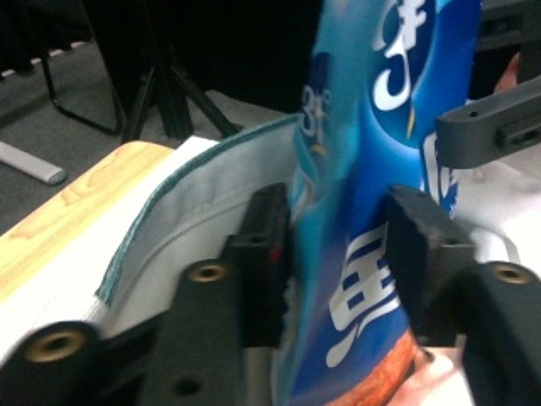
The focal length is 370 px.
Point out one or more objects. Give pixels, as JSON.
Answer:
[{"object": "snack bag", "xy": [369, 127]}]

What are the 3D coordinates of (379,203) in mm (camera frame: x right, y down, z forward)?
(28, 0, 91)

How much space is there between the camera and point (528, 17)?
160mm

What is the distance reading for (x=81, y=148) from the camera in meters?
1.47

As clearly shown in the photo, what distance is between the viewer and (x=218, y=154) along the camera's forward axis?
137mm

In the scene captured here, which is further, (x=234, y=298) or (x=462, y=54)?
(x=462, y=54)

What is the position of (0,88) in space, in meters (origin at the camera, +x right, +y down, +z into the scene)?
(-1.241, -0.528, 1.812)

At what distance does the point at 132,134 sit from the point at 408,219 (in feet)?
4.46

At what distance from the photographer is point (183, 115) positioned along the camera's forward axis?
4.635ft

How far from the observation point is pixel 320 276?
3.33 inches

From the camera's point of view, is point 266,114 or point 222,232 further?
point 266,114

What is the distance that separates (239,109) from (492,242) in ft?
4.58

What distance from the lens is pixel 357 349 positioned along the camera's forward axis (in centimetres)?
11.4

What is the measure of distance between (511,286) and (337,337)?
0.190 ft

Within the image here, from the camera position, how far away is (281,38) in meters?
1.16

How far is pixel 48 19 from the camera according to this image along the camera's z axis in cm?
134.4

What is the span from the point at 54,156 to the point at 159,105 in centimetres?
43.8

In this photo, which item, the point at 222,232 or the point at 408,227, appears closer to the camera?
the point at 408,227
